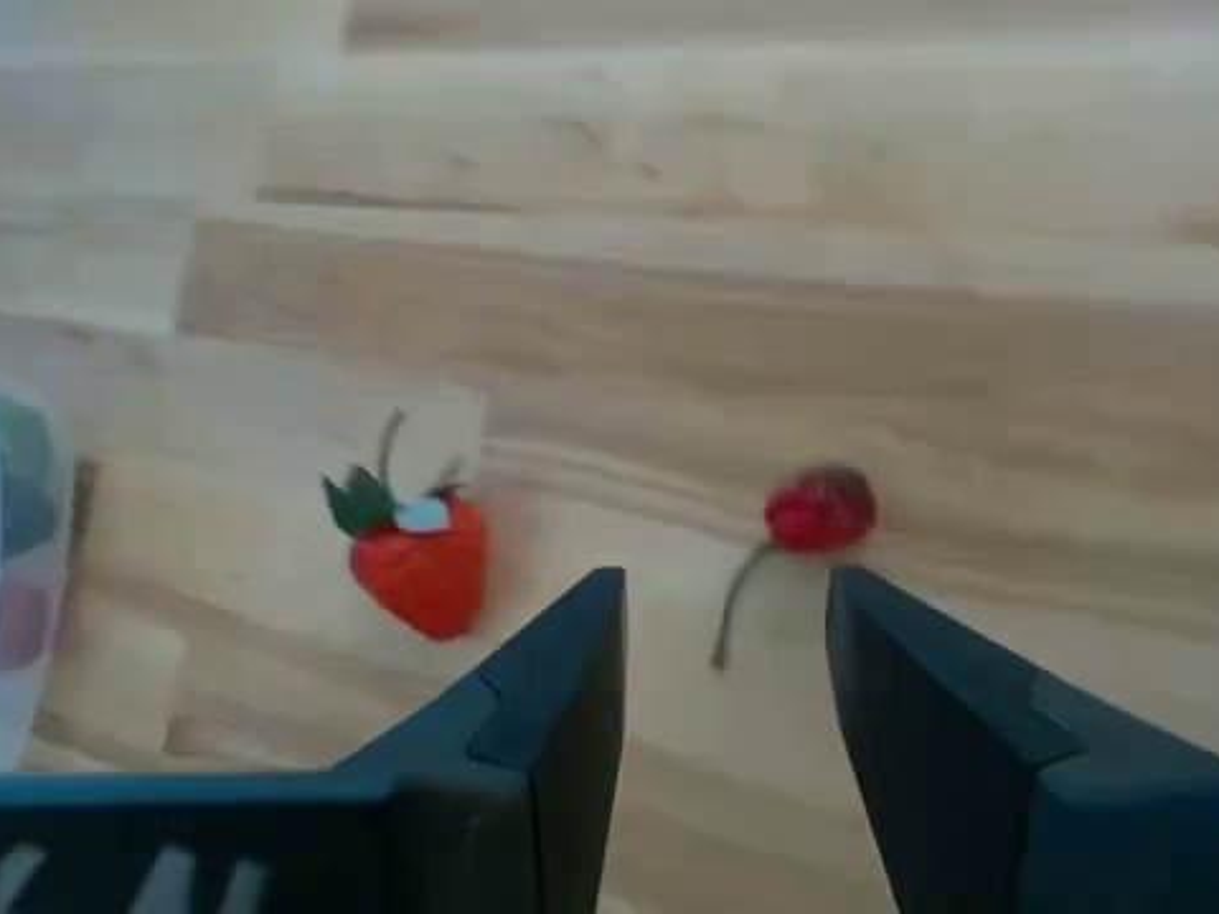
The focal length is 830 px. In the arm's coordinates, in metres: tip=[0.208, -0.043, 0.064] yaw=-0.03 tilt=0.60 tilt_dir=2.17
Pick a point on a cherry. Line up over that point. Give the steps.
Cherry: pixel (819, 511)
Going straight down, the gripper lands at: (840, 585)
Offset right in the image ≈ -0.002 m
Offset up in the image ≈ 0.015 m
Image right, in the arm's axes = (cos(yaw), sin(yaw)) = (cos(-0.03), sin(-0.03)) = (1.000, -0.030)
Image up, in the arm's axes = (-sin(yaw), cos(yaw)) = (0.030, 1.000)
Move = offset right × image right + offset up × image up = -0.002 × (1.000, -0.030) + 0.015 × (0.030, 1.000) = (-0.002, 0.015) m
New position = tip + move = (0.208, -0.043) + (-0.002, 0.015) = (0.206, -0.028) m
Distance to move = √((-0.002)² + 0.015²) = 0.015 m
Already lined up (within 0.02 m)? 0.015 < 0.02, so yes
